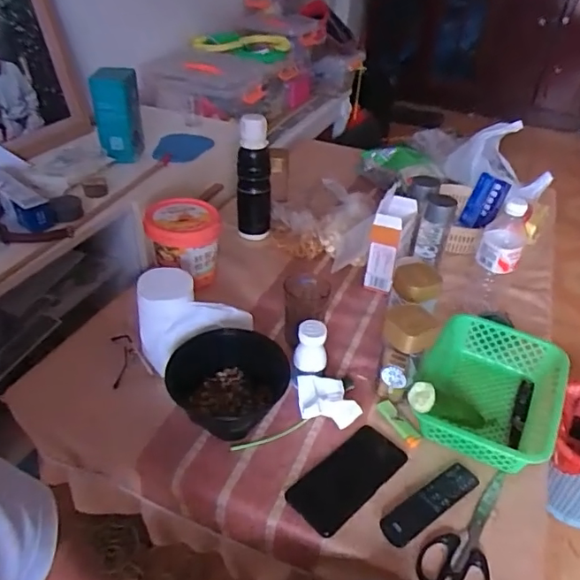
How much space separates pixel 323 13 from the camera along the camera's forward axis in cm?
180.6

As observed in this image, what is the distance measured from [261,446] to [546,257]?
80.4 cm

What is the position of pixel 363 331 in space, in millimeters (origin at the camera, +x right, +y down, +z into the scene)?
(127, 72, 883)

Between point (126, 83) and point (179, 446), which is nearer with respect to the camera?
point (179, 446)

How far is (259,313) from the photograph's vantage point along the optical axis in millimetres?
909

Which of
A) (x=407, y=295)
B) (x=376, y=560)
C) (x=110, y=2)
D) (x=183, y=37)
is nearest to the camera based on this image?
(x=376, y=560)

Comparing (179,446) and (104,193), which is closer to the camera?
(179,446)

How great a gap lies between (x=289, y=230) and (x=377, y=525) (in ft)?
2.016

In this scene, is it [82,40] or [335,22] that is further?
[335,22]

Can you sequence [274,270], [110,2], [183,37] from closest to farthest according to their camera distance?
[274,270] → [110,2] → [183,37]

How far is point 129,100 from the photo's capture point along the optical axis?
1.101m

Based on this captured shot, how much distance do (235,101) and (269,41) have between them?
1.195 feet

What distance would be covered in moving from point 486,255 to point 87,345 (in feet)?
2.215

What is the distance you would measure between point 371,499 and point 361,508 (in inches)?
0.76

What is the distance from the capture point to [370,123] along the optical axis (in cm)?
205.5

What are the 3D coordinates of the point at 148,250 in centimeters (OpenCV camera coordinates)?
(-31.6, -8.8, 115.1)

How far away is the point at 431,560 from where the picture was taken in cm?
57.8

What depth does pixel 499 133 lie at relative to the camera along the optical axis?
3.935 feet

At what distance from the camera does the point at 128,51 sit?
1537 millimetres

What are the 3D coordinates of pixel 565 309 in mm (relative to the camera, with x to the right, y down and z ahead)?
(906, 63, 1691)

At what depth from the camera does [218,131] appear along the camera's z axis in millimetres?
1320

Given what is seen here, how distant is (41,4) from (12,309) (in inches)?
27.22

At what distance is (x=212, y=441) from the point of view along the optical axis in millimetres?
690
